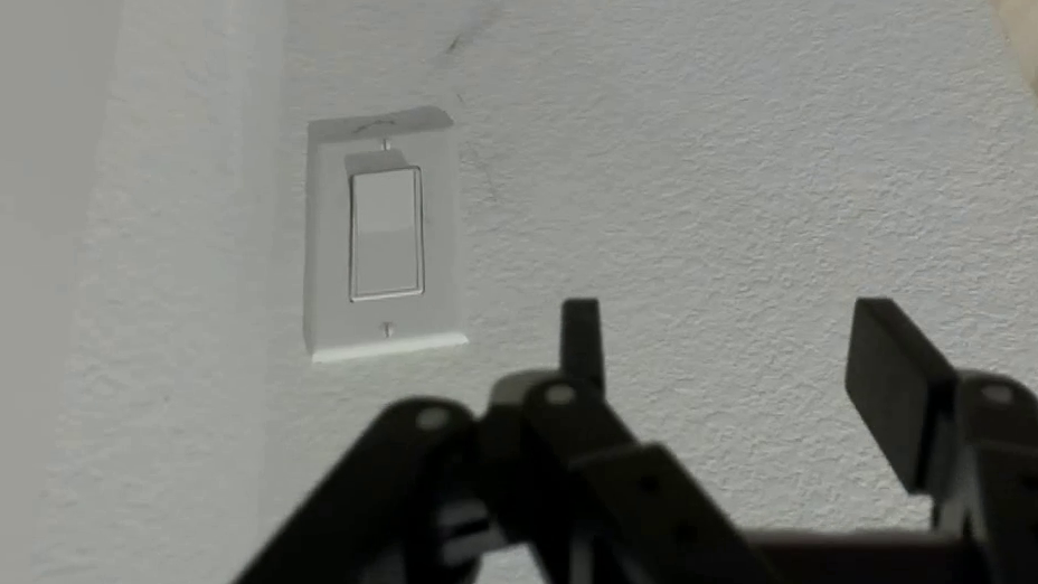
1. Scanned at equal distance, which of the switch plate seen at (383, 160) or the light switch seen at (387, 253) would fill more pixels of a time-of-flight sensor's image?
the switch plate
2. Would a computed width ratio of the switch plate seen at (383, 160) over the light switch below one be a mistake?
yes
